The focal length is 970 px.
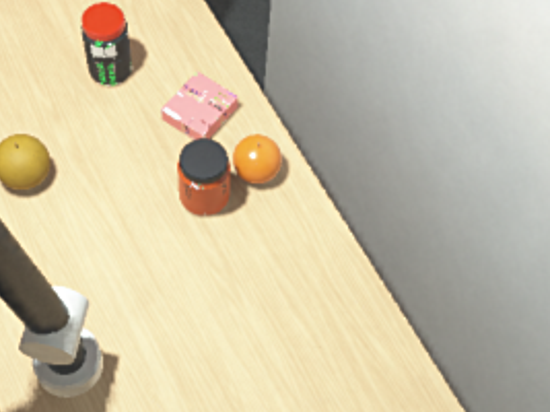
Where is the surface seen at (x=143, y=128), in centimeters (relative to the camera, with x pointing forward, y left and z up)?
(138.2, 18.7, 11.0)

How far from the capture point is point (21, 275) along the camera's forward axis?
0.954 metres

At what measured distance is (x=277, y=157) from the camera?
1.311m

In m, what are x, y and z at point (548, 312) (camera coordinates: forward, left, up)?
(1.499, -0.421, -0.163)

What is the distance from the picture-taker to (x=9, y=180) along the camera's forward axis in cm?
127.8

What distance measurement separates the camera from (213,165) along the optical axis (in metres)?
1.244

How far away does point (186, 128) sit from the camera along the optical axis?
4.473ft

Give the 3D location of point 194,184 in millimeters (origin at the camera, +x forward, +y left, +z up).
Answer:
(1249, 103, 28)

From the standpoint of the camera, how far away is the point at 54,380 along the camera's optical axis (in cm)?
116.2

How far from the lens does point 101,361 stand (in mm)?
1194

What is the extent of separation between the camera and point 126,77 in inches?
55.52

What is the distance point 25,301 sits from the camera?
987mm
